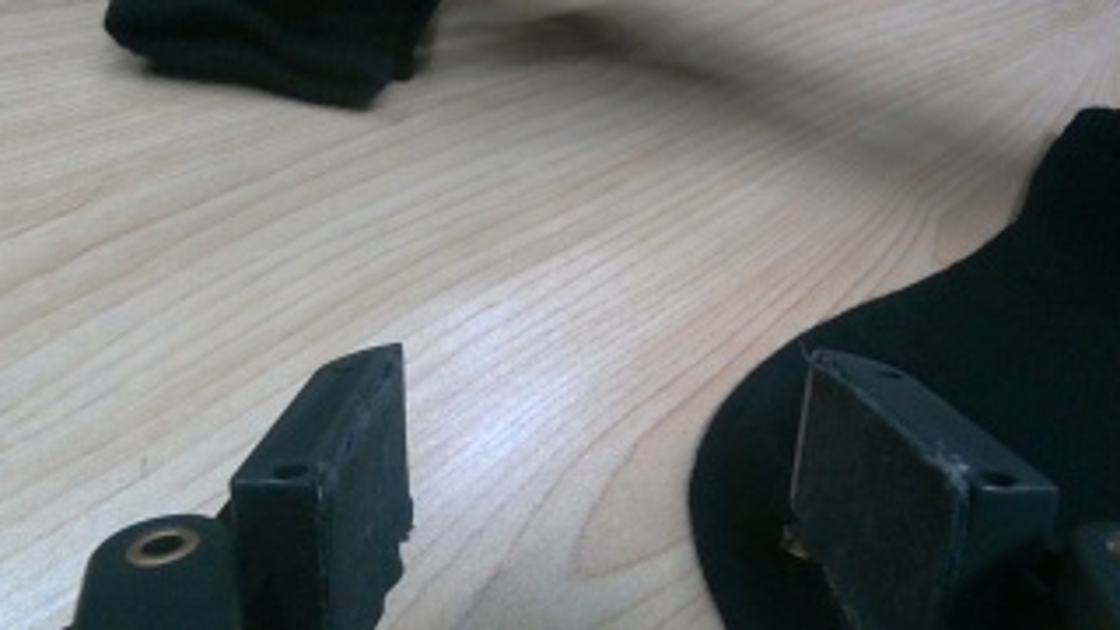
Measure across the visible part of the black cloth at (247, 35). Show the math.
Actual size ≈ 8.5 cm
Edges: (110, 35), (421, 35)
Size in the image = 421 − 110 = 311 px
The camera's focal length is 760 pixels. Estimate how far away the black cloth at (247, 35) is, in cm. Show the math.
Depth = focal length × actual size ÷ size in the image = 760 × 8.5 ÷ 311 = 20.8 cm
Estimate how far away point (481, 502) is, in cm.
13.8
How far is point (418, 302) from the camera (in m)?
0.167
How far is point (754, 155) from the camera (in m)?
0.233
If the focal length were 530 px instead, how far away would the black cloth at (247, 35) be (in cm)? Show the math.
Depth = focal length × actual size ÷ size in the image = 530 × 8.5 ÷ 311 = 14.5 cm
